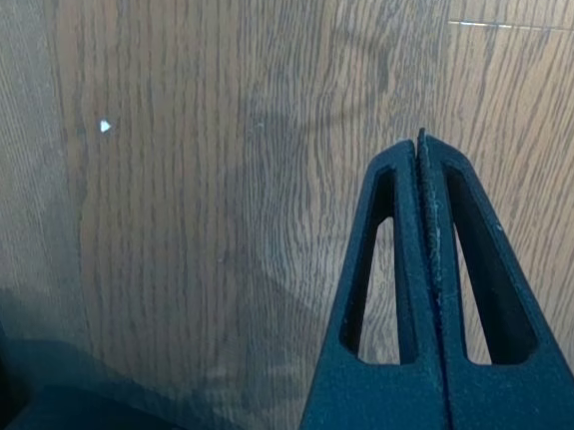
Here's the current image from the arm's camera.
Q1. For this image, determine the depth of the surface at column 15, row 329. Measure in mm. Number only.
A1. 542

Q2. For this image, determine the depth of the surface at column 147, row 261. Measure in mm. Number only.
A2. 500

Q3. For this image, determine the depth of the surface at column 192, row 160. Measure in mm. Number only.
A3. 457

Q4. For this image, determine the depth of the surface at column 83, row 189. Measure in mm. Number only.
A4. 477

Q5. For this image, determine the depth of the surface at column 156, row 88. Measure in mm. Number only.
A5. 436

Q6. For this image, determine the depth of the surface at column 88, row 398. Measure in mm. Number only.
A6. 501

